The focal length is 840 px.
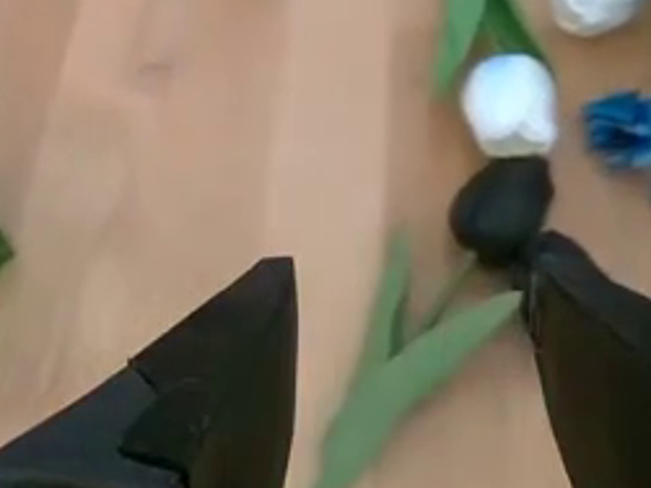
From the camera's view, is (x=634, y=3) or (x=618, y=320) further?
(x=634, y=3)

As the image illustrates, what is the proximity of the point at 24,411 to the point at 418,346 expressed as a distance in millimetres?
138

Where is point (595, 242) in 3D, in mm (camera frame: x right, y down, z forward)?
(107, -1, 333)

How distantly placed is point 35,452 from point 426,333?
0.237m

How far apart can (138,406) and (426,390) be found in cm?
22.9

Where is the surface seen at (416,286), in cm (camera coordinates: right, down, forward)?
(3.5, 1.6, 32.2)

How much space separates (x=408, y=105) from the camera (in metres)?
0.358

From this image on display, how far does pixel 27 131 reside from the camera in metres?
0.347

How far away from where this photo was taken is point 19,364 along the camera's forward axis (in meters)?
0.305

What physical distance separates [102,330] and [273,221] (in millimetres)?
76

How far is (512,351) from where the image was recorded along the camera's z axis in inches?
12.29

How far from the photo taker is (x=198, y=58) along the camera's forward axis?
36.6 centimetres

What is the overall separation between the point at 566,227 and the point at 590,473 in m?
0.256

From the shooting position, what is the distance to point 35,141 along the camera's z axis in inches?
13.57

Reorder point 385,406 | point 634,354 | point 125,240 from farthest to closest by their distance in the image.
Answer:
point 125,240 → point 385,406 → point 634,354

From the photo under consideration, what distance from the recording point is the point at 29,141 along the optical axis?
34.5 centimetres

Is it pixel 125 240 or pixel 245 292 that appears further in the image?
pixel 125 240

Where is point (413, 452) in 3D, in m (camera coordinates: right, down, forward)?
(0.030, 0.071, 0.296)

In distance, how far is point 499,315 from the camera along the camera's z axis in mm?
293

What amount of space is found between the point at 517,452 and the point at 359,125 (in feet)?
0.472

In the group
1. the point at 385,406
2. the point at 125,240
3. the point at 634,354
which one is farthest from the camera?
the point at 125,240

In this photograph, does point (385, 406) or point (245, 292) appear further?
point (385, 406)

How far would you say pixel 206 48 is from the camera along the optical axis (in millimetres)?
368
